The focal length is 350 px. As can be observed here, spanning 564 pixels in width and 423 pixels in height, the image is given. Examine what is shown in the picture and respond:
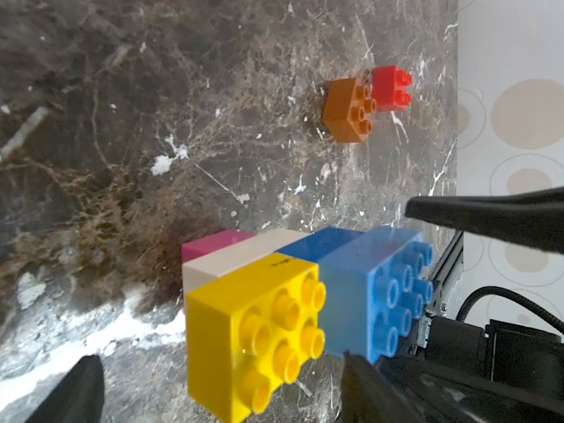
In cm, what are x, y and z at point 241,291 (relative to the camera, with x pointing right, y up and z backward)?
(-1.3, -2.2, -10.9)

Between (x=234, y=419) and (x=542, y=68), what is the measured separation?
705 millimetres

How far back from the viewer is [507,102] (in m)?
0.64

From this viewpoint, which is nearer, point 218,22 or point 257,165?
point 218,22

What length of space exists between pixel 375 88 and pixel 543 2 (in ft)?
1.50

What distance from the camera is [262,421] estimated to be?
0.723 ft

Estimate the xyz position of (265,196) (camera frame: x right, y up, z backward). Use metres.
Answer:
(-0.011, 0.008, -0.202)

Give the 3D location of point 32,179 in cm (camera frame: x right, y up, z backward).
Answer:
(-7.8, 0.9, -9.8)

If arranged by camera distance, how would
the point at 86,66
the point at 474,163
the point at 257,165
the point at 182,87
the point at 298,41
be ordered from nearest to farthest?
the point at 86,66
the point at 182,87
the point at 257,165
the point at 298,41
the point at 474,163

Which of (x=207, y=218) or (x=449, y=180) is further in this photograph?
(x=449, y=180)

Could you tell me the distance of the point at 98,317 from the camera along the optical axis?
123 mm

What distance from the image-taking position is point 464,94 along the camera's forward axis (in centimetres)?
66.9

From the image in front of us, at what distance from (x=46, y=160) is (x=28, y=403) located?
0.239ft

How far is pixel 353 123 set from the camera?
24.8 centimetres

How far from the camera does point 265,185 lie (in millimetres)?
201

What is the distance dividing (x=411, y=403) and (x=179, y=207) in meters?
0.11

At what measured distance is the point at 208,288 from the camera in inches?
4.33

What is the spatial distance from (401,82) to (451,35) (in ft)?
1.05

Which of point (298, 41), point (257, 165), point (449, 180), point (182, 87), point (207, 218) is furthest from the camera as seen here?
point (449, 180)

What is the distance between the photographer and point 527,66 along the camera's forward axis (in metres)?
0.62

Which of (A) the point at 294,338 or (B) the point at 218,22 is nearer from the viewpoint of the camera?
(A) the point at 294,338

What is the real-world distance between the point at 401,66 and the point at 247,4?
25.5cm

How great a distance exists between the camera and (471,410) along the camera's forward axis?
0.16 metres
